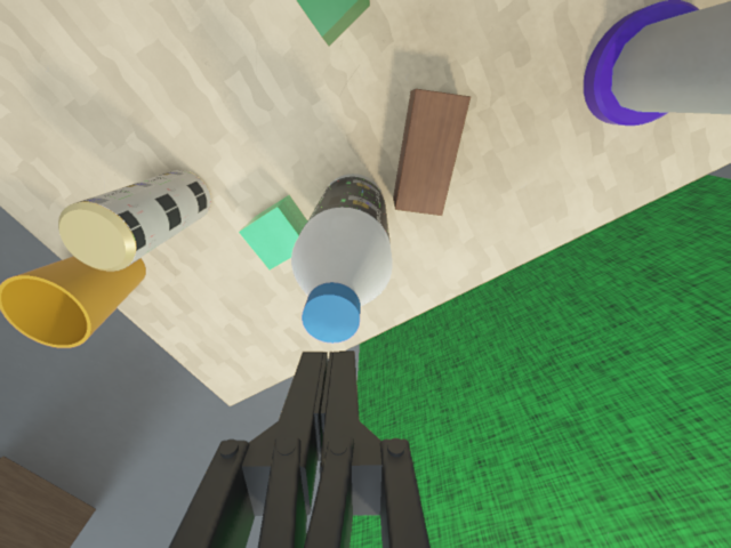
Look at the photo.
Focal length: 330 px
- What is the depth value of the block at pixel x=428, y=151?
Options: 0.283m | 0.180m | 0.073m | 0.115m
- 0.283m
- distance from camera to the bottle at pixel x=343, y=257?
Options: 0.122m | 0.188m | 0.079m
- 0.188m
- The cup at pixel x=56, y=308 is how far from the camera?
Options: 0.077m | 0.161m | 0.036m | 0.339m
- 0.339m
